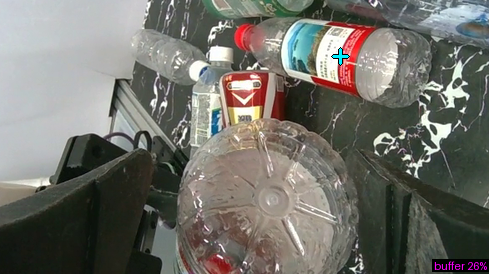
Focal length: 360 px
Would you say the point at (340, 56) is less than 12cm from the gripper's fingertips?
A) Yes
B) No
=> B
